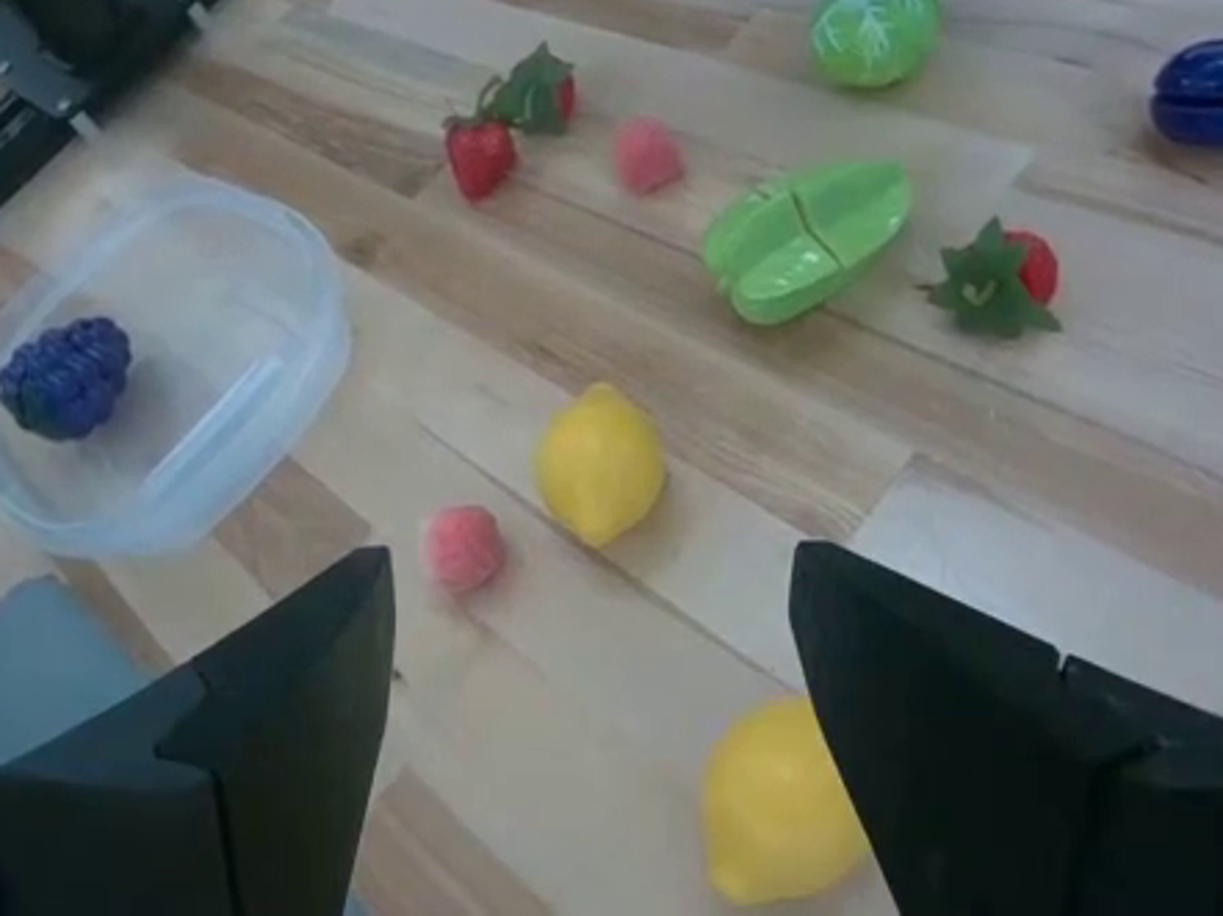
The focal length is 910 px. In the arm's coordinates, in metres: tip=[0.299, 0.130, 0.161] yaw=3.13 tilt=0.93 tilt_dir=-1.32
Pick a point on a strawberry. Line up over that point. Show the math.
Strawberry: at (485, 156)
Where the gripper would land: (741, 772)
Offset right in the picture: about -0.084 m
Offset up in the picture: about 0.271 m
Picture right, in the arm's axes = (cos(yaw), sin(yaw)) = (cos(3.13), sin(3.13)) = (-1.000, 0.012)
Picture up, in the arm's axes = (-sin(yaw), cos(yaw)) = (-0.012, -1.000)
Move = offset right * picture right + offset up * picture up = -0.084 * (-1.000, 0.012) + 0.271 * (-0.012, -1.000) = (0.081, -0.272) m
Target = tip + move = (0.299, 0.130) + (0.081, -0.272) = (0.380, -0.142) m
Distance to move = sqrt(0.081^2 + (-0.272)^2) = 0.284 m
Lined up already (within 0.02 m)? 0.284 >= 0.02, so no
